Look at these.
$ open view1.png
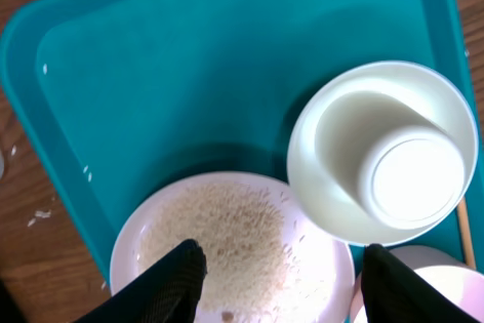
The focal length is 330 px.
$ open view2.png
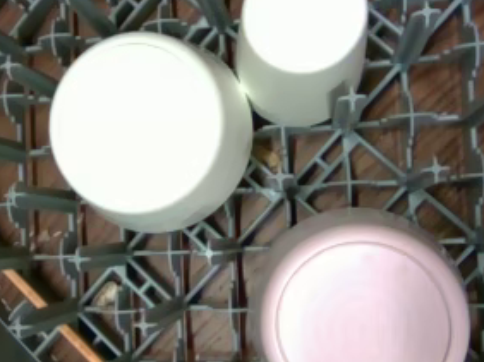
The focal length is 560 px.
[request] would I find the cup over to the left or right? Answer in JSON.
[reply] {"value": "left"}
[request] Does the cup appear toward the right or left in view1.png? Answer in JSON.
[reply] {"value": "right"}
